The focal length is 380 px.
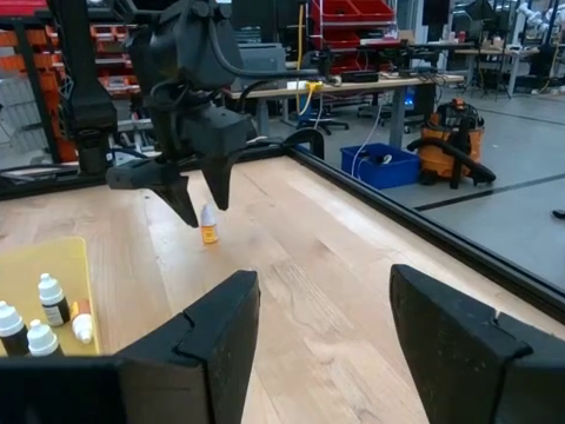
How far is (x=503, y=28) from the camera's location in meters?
4.268

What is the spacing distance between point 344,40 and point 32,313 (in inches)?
155.77

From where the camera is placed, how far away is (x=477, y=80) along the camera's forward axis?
4.846 metres

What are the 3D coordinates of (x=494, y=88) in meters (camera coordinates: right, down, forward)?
(2.727, -1.579, 4.827)

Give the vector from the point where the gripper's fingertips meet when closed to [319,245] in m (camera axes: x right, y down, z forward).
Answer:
(0.031, 0.021, 0.342)

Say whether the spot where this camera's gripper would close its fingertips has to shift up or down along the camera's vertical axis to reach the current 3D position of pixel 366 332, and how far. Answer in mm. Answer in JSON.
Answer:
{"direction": "down", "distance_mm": 80}

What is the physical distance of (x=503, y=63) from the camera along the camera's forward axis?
4.623 metres

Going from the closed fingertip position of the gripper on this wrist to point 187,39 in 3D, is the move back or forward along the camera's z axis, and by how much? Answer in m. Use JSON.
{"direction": "forward", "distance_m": 0.206}

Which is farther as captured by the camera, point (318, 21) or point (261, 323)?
point (318, 21)

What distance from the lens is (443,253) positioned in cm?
42.3

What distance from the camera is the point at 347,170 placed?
9.700 feet

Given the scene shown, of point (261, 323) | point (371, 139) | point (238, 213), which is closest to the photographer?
point (261, 323)

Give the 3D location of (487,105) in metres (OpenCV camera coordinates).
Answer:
(2.854, -1.480, 5.230)

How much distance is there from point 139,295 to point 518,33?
17.418 feet

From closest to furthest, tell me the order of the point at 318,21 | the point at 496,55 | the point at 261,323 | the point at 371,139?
the point at 261,323 < the point at 371,139 < the point at 318,21 < the point at 496,55

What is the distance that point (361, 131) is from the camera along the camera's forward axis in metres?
3.979

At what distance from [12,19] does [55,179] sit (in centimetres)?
186.8

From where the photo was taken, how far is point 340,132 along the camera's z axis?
12.967 feet

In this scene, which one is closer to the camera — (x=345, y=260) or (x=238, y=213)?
(x=345, y=260)

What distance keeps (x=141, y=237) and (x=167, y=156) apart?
141 millimetres

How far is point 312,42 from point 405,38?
955 millimetres

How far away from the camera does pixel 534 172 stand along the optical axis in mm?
2866

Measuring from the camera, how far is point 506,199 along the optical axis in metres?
2.480

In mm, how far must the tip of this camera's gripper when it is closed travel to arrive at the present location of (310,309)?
244

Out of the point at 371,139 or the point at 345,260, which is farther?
the point at 371,139

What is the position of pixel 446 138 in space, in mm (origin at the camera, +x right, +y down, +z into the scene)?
(1162, -521, 2676)

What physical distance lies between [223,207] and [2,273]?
22.8 centimetres
